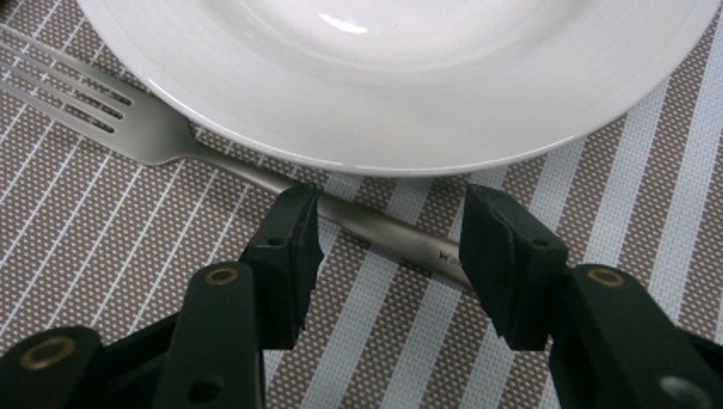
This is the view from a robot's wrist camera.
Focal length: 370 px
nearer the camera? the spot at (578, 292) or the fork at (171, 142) The spot at (578, 292) is closest.
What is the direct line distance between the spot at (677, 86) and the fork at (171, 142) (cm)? Close to 19.3 cm.
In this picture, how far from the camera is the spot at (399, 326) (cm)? Its depth is about 12.1 cm.
